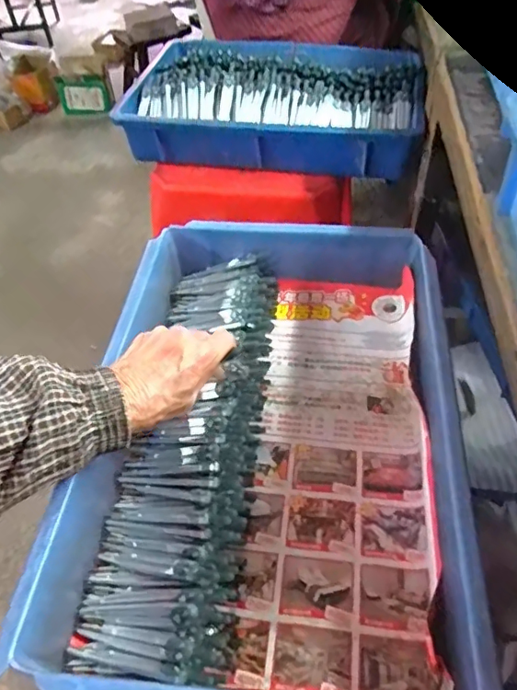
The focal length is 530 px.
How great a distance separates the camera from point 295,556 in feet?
1.36

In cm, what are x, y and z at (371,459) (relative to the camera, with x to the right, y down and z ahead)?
(9.9, 10.0, 46.3)

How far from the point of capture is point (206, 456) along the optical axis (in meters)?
0.42

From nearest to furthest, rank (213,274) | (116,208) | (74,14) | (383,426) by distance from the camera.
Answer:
1. (383,426)
2. (213,274)
3. (116,208)
4. (74,14)

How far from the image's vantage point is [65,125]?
6.175ft

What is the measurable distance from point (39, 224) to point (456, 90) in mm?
1260

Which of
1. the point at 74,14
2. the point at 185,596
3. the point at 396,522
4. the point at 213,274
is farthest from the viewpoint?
the point at 74,14

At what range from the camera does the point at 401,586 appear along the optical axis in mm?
394

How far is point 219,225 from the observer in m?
0.56

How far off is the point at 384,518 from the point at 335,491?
0.145 feet

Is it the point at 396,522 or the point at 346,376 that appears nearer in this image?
the point at 396,522

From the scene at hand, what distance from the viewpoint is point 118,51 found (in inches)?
71.17

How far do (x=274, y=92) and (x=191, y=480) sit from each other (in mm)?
565

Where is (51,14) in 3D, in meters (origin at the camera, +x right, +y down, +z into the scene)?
(-0.932, -1.493, 2.386)

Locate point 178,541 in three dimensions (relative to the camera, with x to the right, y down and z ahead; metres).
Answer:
(-0.059, 0.146, 0.393)

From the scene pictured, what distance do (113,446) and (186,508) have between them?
0.08 meters

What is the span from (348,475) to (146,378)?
19.4 cm

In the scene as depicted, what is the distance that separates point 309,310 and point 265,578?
0.28 m

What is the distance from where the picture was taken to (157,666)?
0.34 meters

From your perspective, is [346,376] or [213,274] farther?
[213,274]

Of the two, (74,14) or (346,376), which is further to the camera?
(74,14)

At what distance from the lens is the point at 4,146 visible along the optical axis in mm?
1918

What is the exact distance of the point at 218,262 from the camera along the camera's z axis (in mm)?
596
